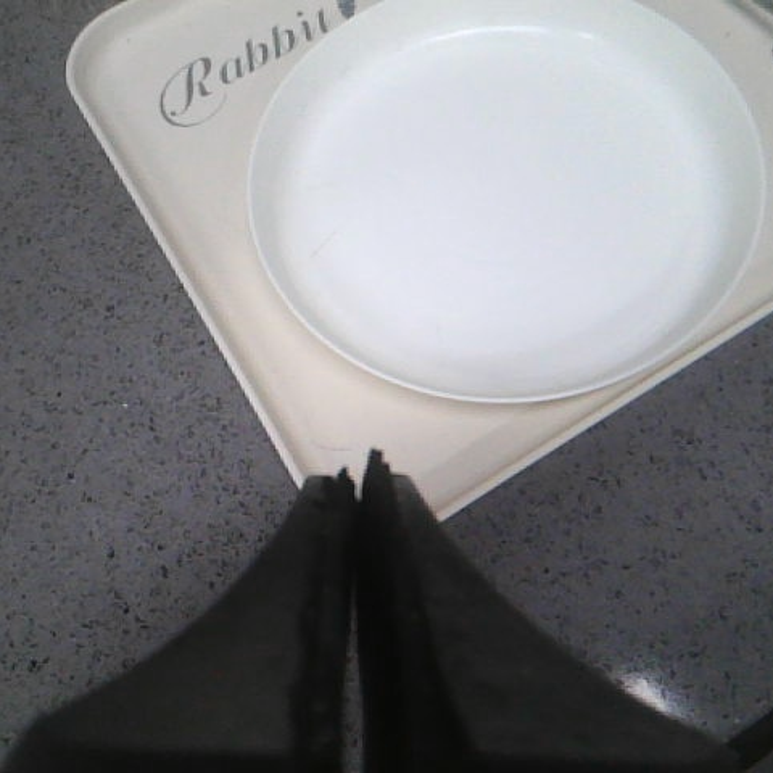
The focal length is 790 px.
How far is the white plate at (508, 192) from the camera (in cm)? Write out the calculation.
Actual span ≈ 18.4 cm
Edges: (250, 200), (762, 200)
Apparent span = 762 - 250 = 512 px
Distance from the camera = focal length × actual span / apparent span = 790 × 18.4 / 512 = 28.4 cm
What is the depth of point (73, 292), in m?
0.31
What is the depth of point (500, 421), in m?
0.27
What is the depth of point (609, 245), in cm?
29.3
